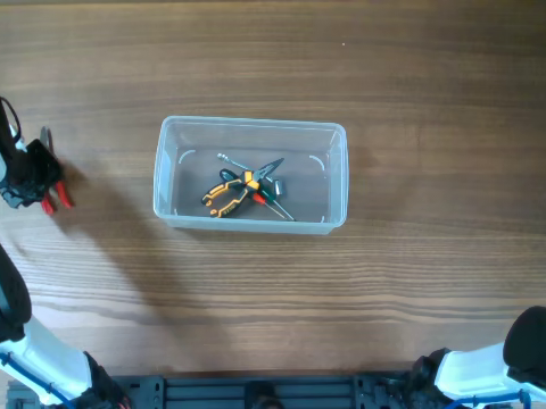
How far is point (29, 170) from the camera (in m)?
0.771
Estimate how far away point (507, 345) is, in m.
0.501
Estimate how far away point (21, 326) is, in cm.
51.1
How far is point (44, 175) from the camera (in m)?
0.818
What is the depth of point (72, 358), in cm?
66.1
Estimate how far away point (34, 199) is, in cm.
83.4
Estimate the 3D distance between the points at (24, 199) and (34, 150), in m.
0.079
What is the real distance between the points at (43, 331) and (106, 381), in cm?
15.6
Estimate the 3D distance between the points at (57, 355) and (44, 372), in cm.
2.9
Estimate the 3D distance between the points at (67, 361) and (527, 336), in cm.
51.0
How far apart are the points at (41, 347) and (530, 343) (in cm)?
49.4
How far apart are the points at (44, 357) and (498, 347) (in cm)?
50.0
